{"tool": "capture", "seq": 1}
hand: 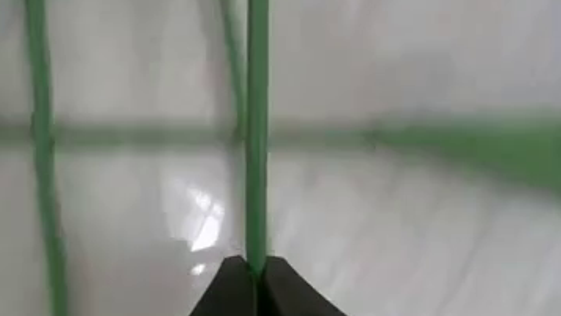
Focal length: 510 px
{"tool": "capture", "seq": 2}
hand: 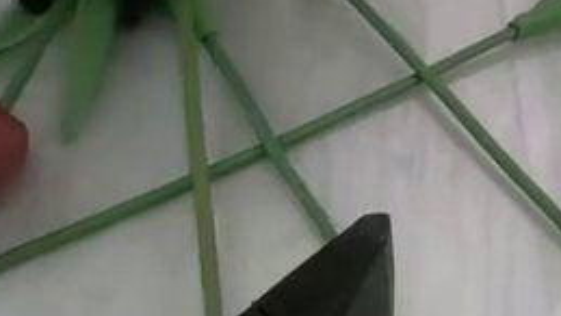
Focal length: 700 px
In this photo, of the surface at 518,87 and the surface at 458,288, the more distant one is the surface at 518,87.
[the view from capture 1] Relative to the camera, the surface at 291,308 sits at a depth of 0.08 m.
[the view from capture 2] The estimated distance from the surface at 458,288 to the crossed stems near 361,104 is 0.07 m.
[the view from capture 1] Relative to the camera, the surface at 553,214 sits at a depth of 0.20 m.
